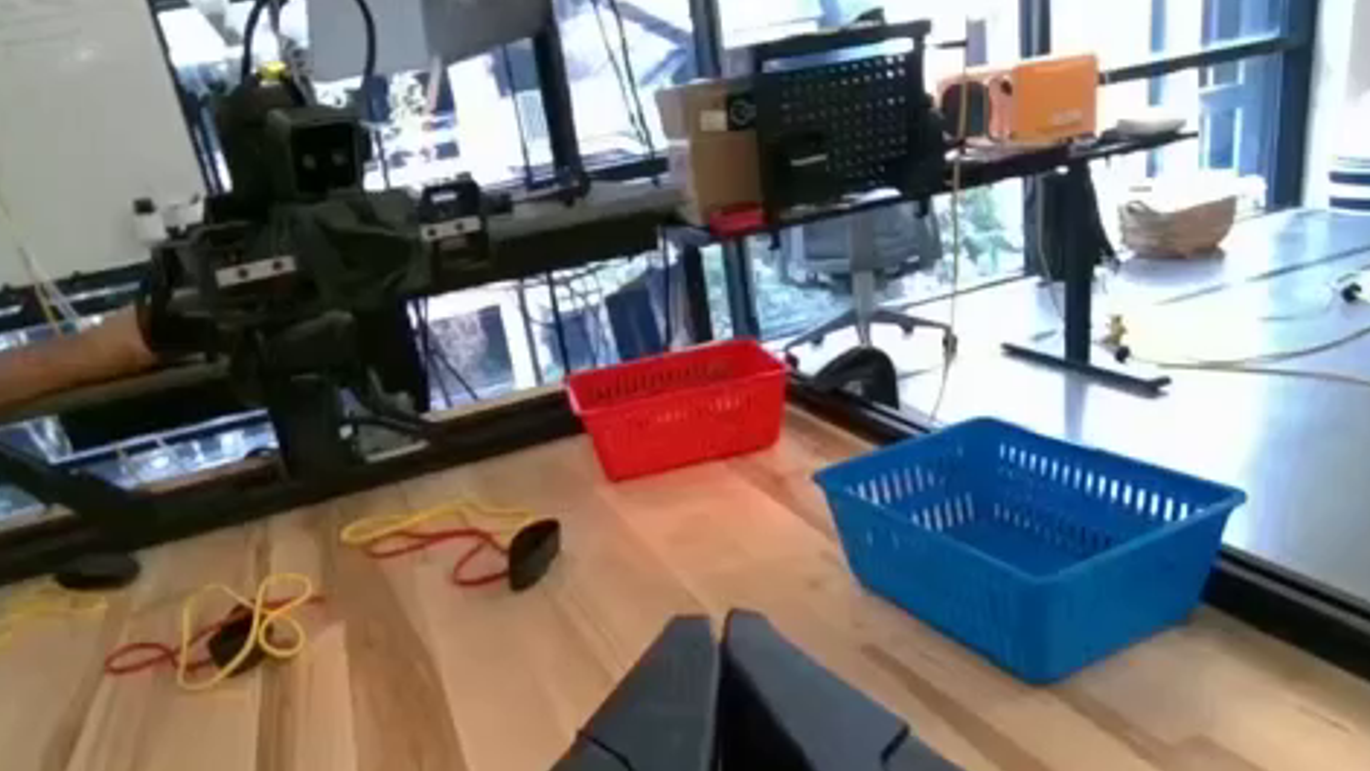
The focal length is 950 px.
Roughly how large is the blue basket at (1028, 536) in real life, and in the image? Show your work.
Real size ≈ 15.8 cm
Edge pixels: (831, 498), (1197, 603)
Size in the image = √((1197 − 831)² + (603 − 498)²) = 381 px
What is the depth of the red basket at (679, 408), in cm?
65.5
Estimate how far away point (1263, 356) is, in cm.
304.6
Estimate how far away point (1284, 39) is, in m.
4.394
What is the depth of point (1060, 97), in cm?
274.9
